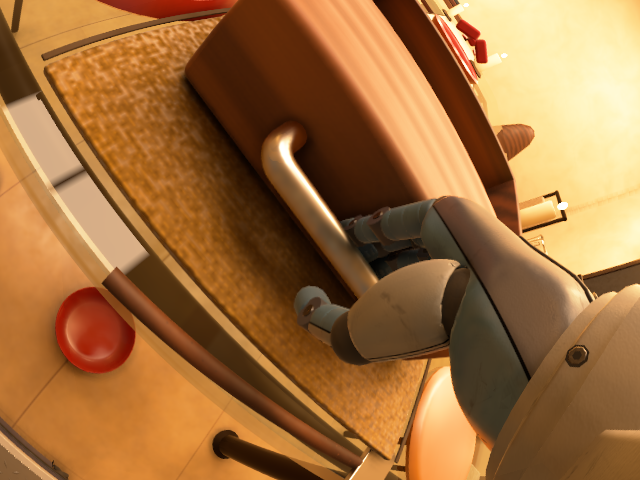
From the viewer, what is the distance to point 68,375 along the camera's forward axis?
2.003 feet

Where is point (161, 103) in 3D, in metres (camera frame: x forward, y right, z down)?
(0.165, -0.092, -0.079)

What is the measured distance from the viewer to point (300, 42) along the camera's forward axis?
0.449 feet

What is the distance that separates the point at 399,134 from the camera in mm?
162

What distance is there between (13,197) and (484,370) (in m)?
1.012

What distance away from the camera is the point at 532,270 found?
62 mm

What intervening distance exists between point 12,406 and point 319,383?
0.848 meters

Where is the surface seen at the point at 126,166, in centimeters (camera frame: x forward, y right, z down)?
(14.3, -9.7, -3.7)

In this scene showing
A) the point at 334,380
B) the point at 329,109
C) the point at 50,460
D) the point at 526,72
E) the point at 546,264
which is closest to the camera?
the point at 546,264

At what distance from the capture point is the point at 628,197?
2.602 meters

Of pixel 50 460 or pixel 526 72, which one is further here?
pixel 526 72

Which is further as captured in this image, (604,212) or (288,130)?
(604,212)

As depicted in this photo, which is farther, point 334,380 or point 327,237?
point 334,380

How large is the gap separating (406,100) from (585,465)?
0.203 metres

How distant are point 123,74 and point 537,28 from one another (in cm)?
367.6

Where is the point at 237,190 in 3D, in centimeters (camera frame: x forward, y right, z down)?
(19.1, -4.9, -3.0)

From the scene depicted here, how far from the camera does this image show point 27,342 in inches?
21.83

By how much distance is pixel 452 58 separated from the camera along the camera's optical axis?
1.106 feet

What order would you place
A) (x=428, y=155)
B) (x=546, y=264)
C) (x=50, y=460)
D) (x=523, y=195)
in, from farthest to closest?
(x=523, y=195)
(x=50, y=460)
(x=428, y=155)
(x=546, y=264)

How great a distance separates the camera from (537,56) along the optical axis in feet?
8.018

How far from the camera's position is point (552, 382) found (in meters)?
0.039

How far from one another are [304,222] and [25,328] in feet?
2.793

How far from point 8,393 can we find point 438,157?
96.8cm
